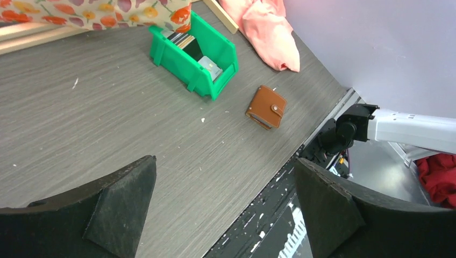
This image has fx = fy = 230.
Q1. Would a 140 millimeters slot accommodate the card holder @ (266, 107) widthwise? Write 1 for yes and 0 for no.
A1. 1

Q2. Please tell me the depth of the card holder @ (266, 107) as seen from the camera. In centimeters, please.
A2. Roughly 56.1 centimeters.

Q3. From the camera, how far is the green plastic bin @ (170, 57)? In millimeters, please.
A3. Roughly 465 millimeters.

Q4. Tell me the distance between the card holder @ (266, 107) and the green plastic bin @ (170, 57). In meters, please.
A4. Roughly 0.248 meters.

